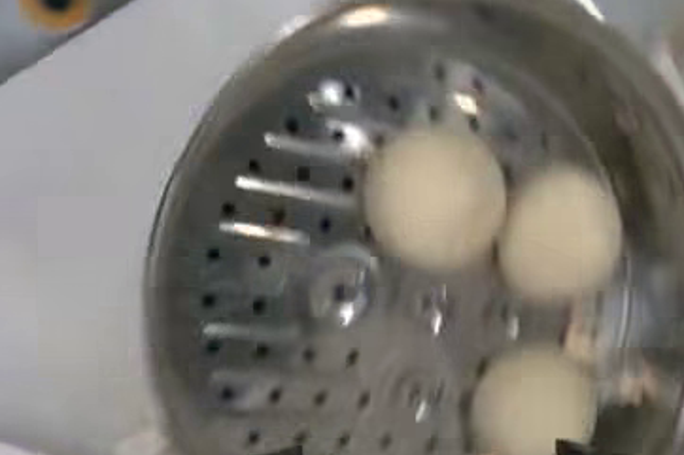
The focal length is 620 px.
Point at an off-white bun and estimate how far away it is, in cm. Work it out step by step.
Pixel: (435, 182)
Edge pixels: (435, 129), (435, 270)
Span in the image = 270 - 129 = 141 px
Actual span ~ 7.1 cm
Distance = focal length * actual span / span in the image = 620 * 7.1 / 141 = 31.2 cm
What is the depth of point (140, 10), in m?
0.42
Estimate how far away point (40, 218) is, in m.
0.41
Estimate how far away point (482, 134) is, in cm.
35.5
